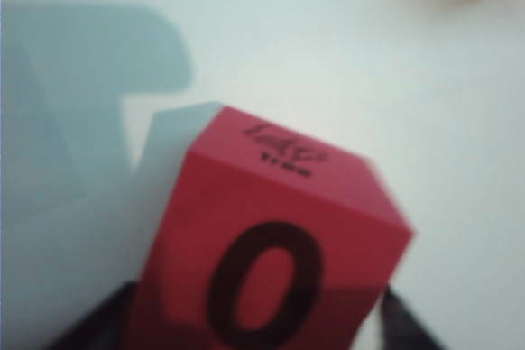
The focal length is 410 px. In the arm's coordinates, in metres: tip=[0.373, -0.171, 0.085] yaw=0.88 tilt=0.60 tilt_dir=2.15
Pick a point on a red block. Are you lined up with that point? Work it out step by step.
Red block: pixel (281, 241)
Where the gripper would land, going straight down: (256, 298)
Gap right in the image: about 0.003 m
Gap up in the image: about 0.015 m
Image right, in the arm's axes = (cos(yaw), sin(yaw)) = (cos(0.88), sin(0.88)) = (0.637, 0.771)
Image up, in the arm's axes = (-sin(yaw), cos(yaw)) = (-0.771, 0.637)
Move = gap right * image right + gap up * image up = 0.003 * (0.637, 0.771) + 0.015 * (-0.771, 0.637) = (-0.010, 0.012) m
New position = tip + move = (0.373, -0.171) + (-0.010, 0.012) = (0.363, -0.159) m
Length of the move = sqrt((-0.010)^2 + 0.012^2) = 0.016 m
Lined up (within 0.02 m)? 0.016 < 0.02, so yes
